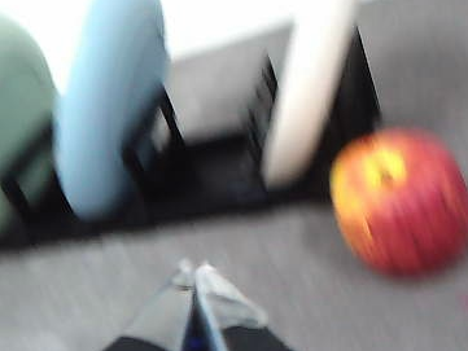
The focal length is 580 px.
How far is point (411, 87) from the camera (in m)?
0.532
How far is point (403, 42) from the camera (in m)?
0.618
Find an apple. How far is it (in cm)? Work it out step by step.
Location: (399, 193)
Endpoints: (378, 133), (425, 273)
Size in pixels = √((425 − 378)² + (273 − 133)²) = 148 px
Physical size ≈ 8.5 cm
Distance = focal length × physical size / size in pixels = 580 × 8.5 / 148 = 33.3 cm
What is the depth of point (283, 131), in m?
0.377
